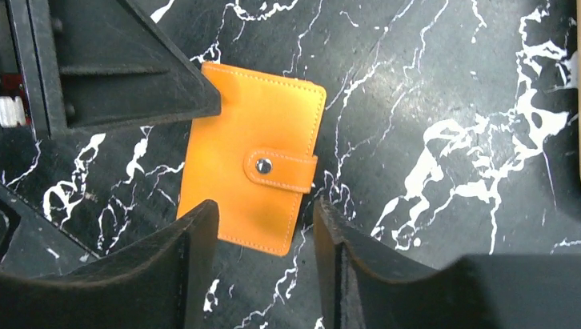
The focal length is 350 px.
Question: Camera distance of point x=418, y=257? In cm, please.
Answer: Looks like 21.3 cm.

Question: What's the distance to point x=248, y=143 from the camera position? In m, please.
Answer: 0.205 m.

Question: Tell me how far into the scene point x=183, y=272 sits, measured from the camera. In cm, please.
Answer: Estimated at 9.3 cm.

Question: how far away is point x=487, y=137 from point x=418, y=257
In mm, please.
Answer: 81 mm

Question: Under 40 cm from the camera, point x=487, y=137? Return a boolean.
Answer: True

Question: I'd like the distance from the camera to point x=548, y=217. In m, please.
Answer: Around 0.198 m.

